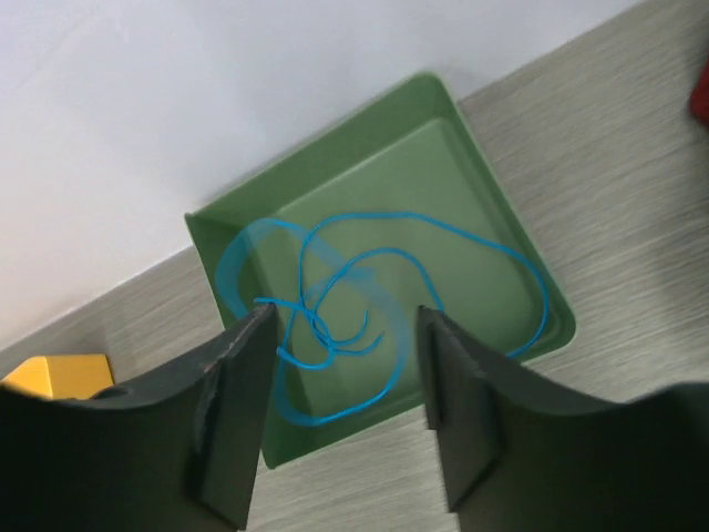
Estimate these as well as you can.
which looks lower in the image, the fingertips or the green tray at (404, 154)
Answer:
The fingertips
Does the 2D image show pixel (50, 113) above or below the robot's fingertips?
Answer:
Above
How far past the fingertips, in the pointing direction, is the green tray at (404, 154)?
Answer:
0.187 m
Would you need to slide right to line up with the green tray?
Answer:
Yes
